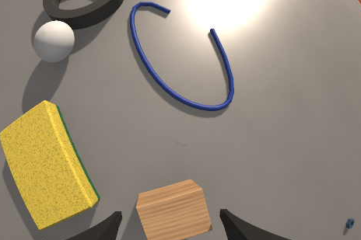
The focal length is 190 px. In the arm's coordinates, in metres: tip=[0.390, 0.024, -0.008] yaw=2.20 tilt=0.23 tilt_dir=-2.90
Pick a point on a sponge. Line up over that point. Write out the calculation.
Sponge: at (47, 166)
Spot straight below the gripper: (166, 199)
Offset right in the picture ≈ -0.106 m
Offset up in the picture ≈ 0.035 m
Picture right, in the arm's axes = (cos(yaw), sin(yaw)) = (cos(2.20), sin(2.20)) = (-0.589, 0.808)
Picture up, in the arm's axes = (-sin(yaw), cos(yaw)) = (-0.808, -0.589)
Move = offset right × picture right + offset up × picture up = -0.106 × (-0.589, 0.808) + 0.035 × (-0.808, -0.589) = (0.034, -0.106) m
Goal = tip + move = (0.390, 0.024) + (0.034, -0.106) = (0.424, -0.082) m
Distance to move = √(0.034² + (-0.106)²) = 0.111 m
Lined up before the move (within 0.02 m)? 0.111 ≥ 0.02, so no
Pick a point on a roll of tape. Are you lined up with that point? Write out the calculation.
Roll of tape: at (92, 10)
Spot straight below the gripper: (166, 199)
Offset right in the picture ≈ -0.074 m
Offset up in the picture ≈ 0.190 m
Picture right, in the arm's axes = (cos(yaw), sin(yaw)) = (cos(2.20), sin(2.20)) = (-0.589, 0.808)
Picture up, in the arm's axes = (-sin(yaw), cos(yaw)) = (-0.808, -0.589)
Move = offset right × picture right + offset up × picture up = -0.074 × (-0.589, 0.808) + 0.190 × (-0.808, -0.589) = (-0.110, -0.172) m
Goal = tip + move = (0.390, 0.024) + (-0.110, -0.172) = (0.280, -0.148) m
Distance to move = √((-0.110)² + (-0.172)²) = 0.204 m
Lined up (within 0.02 m)? 0.204 ≥ 0.02, so no
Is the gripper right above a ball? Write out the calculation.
Ball: at (53, 41)
Spot straight below the gripper: (166, 199)
Offset right in the picture ≈ -0.103 m
Offset up in the picture ≈ 0.147 m
Picture right, in the arm's axes = (cos(yaw), sin(yaw)) = (cos(2.20), sin(2.20)) = (-0.589, 0.808)
Picture up, in the arm's axes = (-sin(yaw), cos(yaw)) = (-0.808, -0.589)
Move = offset right × picture right + offset up × picture up = -0.103 × (-0.589, 0.808) + 0.147 × (-0.808, -0.589) = (-0.058, -0.170) m
Goal = tip + move = (0.390, 0.024) + (-0.058, -0.170) = (0.332, -0.146) m
Distance to move = √((-0.058)² + (-0.170)²) = 0.180 m
Lined up (within 0.02 m)? 0.180 ≥ 0.02, so no
